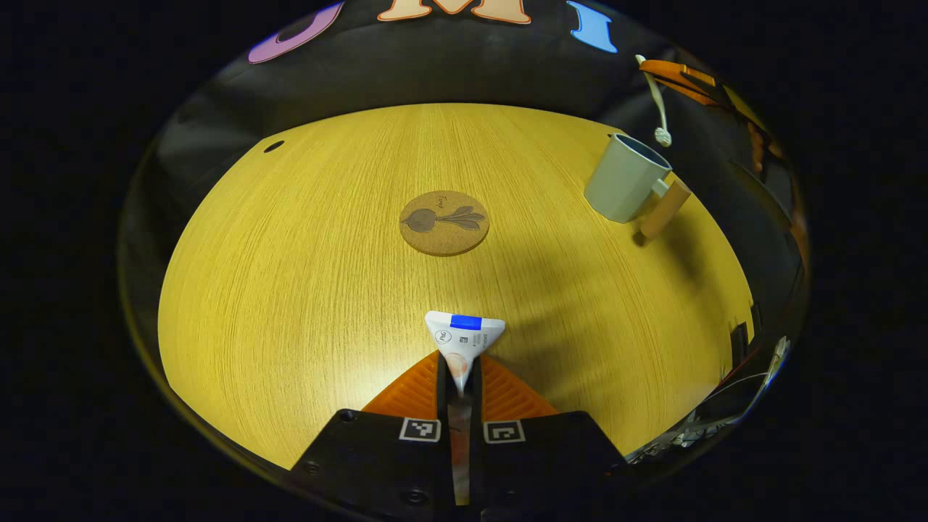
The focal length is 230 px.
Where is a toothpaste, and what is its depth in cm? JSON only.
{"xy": [465, 334], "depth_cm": 13.0}
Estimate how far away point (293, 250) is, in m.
0.186
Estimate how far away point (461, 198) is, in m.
0.227
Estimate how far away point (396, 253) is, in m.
0.192
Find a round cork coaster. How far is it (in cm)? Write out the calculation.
Location: (443, 218)
Endpoints: (399, 223), (489, 223)
Apparent span = 489 − 399 = 90 px
True span ≈ 8.3 cm
Distance = focal length × true span / apparent span = 230 × 8.3 / 90 = 21.2 cm
